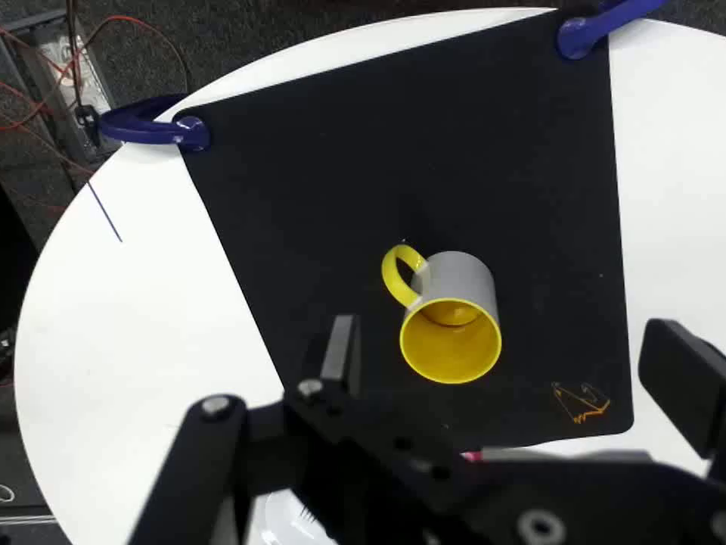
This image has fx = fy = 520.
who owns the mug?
can't tell from the photo
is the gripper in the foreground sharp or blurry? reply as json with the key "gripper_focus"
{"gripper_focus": "blurry"}
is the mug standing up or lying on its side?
lying on its side
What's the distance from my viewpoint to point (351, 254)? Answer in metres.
0.503 metres
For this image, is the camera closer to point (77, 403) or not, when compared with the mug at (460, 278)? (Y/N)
N
